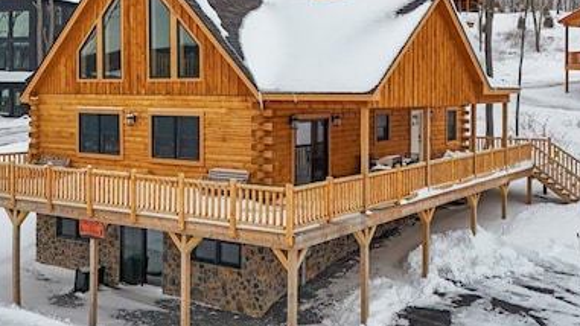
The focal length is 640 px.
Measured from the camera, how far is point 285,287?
15.5 m

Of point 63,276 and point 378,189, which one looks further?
point 63,276

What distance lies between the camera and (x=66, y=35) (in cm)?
1738

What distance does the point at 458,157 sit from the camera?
56.0 feet

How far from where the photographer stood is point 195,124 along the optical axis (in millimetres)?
15675

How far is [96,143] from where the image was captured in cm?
1751

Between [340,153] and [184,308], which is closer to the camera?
[184,308]

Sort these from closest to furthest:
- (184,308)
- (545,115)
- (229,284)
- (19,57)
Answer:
(184,308)
(229,284)
(545,115)
(19,57)

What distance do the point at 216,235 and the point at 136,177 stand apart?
231 centimetres

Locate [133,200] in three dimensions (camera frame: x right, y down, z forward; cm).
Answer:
(-329, 77, 1334)

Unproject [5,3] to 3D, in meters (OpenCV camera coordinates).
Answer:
(-18.04, -10.07, 39.47)

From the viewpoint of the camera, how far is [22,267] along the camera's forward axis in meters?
18.4

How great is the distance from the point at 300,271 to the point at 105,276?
538 cm

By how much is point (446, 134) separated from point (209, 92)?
1022cm

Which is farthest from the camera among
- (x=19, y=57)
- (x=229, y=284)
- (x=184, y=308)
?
(x=19, y=57)

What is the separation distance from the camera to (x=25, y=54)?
39542 millimetres

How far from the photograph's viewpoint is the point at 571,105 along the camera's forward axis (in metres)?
31.6

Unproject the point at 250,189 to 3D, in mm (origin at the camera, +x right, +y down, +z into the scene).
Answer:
(-788, 521, 12653)

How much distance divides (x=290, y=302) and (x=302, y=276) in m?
4.43

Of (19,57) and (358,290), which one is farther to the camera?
(19,57)

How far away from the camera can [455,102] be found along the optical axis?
697 inches

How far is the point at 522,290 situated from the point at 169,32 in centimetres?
1071

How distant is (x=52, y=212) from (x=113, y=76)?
164 inches
